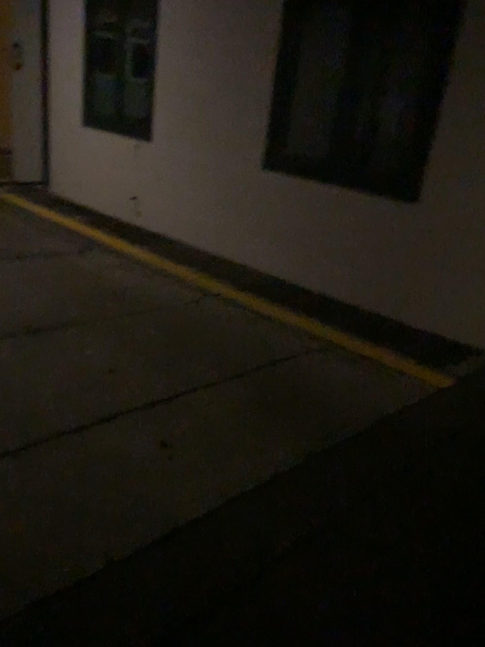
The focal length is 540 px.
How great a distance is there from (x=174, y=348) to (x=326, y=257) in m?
1.73

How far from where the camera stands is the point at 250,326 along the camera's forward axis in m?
3.80

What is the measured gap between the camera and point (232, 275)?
487 centimetres

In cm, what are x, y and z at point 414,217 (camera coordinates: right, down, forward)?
(123, -70, 384)

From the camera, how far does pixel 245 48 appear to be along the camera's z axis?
15.3 feet

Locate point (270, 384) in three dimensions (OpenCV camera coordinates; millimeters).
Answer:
(157, 370, 2957)

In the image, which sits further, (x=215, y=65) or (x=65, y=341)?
(x=215, y=65)

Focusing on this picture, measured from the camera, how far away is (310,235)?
4.51m

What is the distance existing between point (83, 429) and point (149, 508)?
60 cm

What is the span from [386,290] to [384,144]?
107 centimetres

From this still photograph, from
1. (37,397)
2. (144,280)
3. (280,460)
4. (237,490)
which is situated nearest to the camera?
(237,490)

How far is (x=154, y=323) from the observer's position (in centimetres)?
368

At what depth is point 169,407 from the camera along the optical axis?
2.61m

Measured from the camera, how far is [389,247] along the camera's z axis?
13.3 ft

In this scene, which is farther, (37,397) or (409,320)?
(409,320)

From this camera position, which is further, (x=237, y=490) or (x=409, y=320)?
(x=409, y=320)

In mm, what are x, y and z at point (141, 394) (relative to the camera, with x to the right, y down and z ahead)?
(-502, 390, 2711)

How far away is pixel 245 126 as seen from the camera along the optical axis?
476 cm

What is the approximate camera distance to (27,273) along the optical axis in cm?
443

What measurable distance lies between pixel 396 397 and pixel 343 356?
1.78 ft

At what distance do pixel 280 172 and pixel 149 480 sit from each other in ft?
10.8

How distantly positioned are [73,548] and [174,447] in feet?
2.16

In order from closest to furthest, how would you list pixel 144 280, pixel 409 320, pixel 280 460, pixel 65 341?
pixel 280 460 → pixel 65 341 → pixel 409 320 → pixel 144 280
